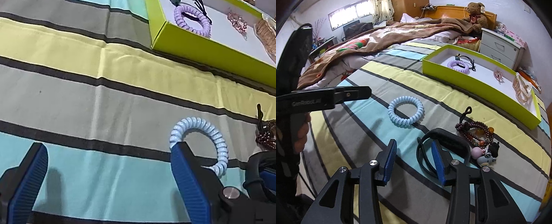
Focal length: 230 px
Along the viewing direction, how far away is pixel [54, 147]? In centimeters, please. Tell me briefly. Around 13.6 centimetres.
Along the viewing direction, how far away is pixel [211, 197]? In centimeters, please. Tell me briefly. 8.0 centimetres.
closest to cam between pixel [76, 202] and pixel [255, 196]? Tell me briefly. It's pixel [76, 202].
